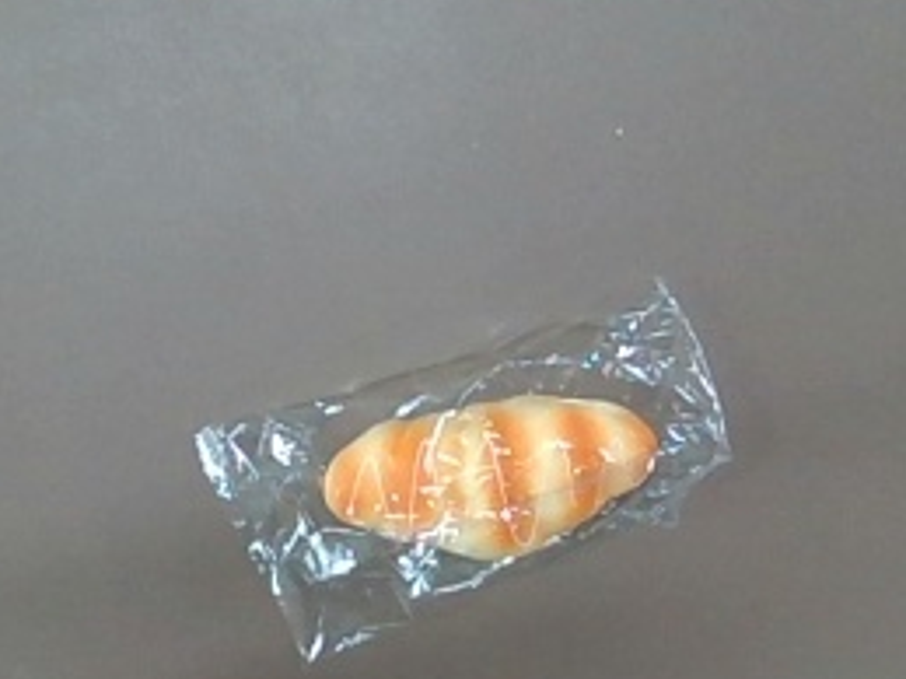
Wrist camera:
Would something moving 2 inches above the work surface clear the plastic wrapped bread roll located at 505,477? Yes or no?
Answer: Yes
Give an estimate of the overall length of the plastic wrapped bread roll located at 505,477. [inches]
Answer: 5.2 inches
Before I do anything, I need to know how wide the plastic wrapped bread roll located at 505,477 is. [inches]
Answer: 2.5 inches
